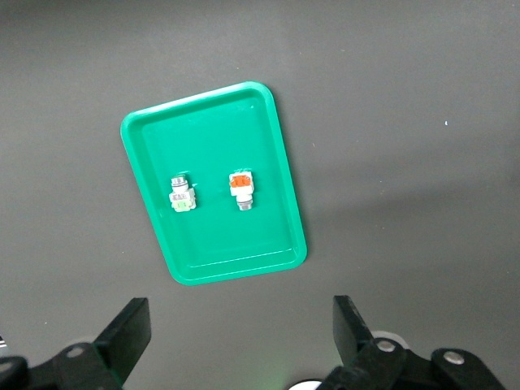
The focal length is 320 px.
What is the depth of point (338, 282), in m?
0.603
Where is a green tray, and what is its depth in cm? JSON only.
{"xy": [208, 136], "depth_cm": 54.2}
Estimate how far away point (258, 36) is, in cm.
48.9
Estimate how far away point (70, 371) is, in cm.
9.3
